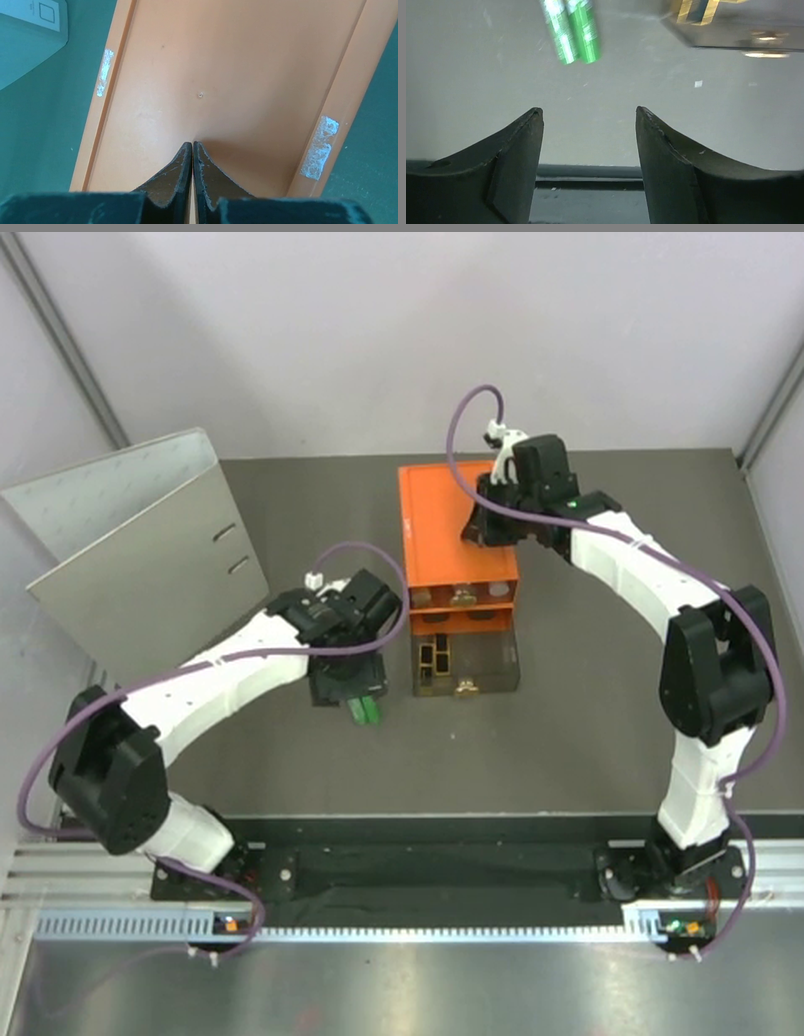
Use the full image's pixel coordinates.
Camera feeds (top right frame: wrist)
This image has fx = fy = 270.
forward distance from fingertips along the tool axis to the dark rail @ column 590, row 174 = 4 centimetres
